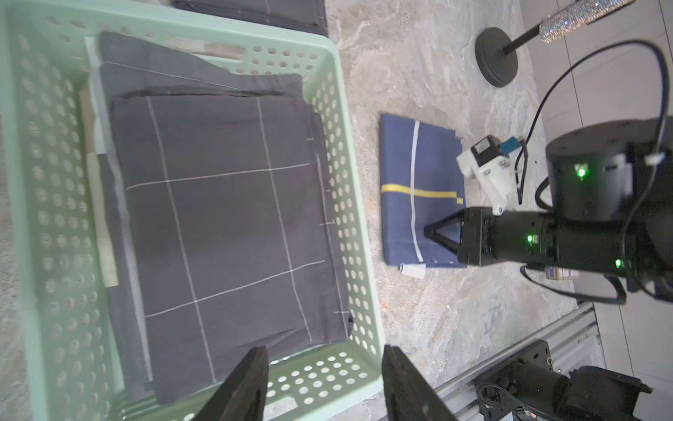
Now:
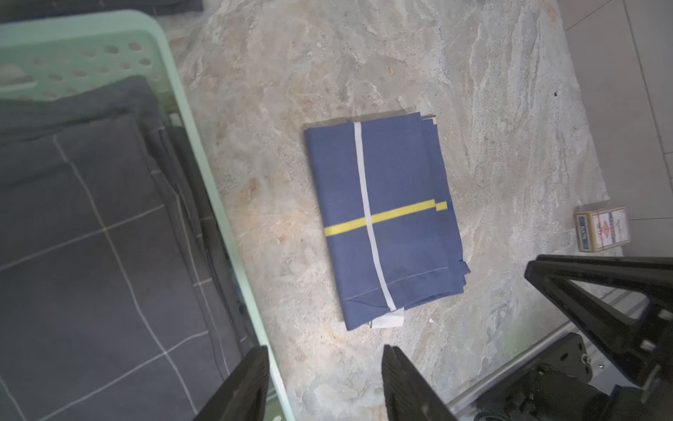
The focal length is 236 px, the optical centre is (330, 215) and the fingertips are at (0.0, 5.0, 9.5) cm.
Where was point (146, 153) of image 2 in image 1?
[310, 125]
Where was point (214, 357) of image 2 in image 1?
[330, 280]
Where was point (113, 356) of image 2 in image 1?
[259, 264]
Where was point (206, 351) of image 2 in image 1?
[320, 275]
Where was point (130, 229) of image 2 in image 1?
[286, 174]
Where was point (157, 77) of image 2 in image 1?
[305, 78]
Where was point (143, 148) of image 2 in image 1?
[309, 122]
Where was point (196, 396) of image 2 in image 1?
[306, 310]
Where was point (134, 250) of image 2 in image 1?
[288, 189]
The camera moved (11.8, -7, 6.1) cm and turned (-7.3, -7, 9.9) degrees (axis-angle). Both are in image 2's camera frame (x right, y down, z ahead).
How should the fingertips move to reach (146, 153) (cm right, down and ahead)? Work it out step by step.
Match in image 1: (310, 125)
Lens distortion: small
With the camera's turn undone = (310, 125) rotated by (7.3, 7, -9.9) degrees = (320, 92)
Disparity in x = 320 − 146 = 174 px
Pixels from centre = 320 − 330 = -10 px
Depth = (focal length × move right − pixels from centre × move ahead) / disparity = (236 × 11.8 − (-10) × 6.1) / 174 = (2784.8 − (-61)) / 174 = 2845.8 / 174 = 16.4 cm
Right of the camera ≈ -12.8 cm
Down from the camera ≈ -4.1 cm
Offset = (right, down, depth) − fingertips = (-12.8, -4.1, 16.4) − (0.0, 5.0, 9.5) = (-12.8, -9.1, 6.9) cm
Between the fingers? no
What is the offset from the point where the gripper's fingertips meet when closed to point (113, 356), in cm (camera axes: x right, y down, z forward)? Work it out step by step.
Match in image 1: (259, 264)
Lens distortion: small
With the camera's turn undone = (259, 264) rotated by (7.3, 7, -9.9) degrees = (297, 241)
Disparity in x = 297 − 113 = 184 px
Pixels from centre = 297 − 330 = -33 px
Depth = (focal length × move right − pixels from centre × move ahead) / disparity = (236 × 11.8 − (-33) × 6.1) / 184 = (2784.8 − (-201.3)) / 184 = 2986.1 / 184 = 16.2 cm
Right of the camera ≈ -15.0 cm
Down from the camera ≈ 9.1 cm
Offset = (right, down, depth) − fingertips = (-15.0, 9.1, 16.2) − (0.0, 5.0, 9.5) = (-15.0, 4.1, 6.7) cm
Between the fingers? no
